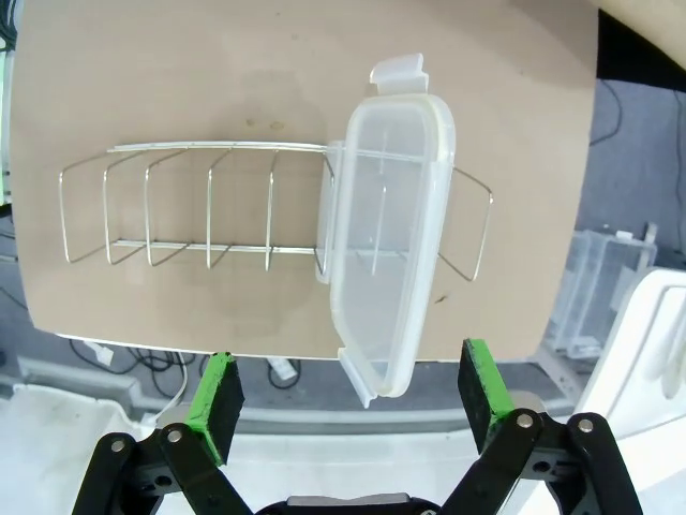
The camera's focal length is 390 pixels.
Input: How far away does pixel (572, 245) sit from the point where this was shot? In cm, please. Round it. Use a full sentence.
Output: The camera is separated from pixel (572, 245) by 127 centimetres.
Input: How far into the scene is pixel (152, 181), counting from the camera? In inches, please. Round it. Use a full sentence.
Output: The estimated depth of pixel (152, 181) from the camera is 12 inches.
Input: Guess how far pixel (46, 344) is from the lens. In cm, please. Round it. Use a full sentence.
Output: The estimated depth of pixel (46, 344) from the camera is 129 centimetres.
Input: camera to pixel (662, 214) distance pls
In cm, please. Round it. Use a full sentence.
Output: Relative to the camera, pixel (662, 214) sits at a depth of 139 centimetres.
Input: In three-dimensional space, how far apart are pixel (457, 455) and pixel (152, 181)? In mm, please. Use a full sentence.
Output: Measured in 3D, the distance from pixel (457, 455) to pixel (152, 181) is 1751 millimetres.
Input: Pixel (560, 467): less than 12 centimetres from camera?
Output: yep
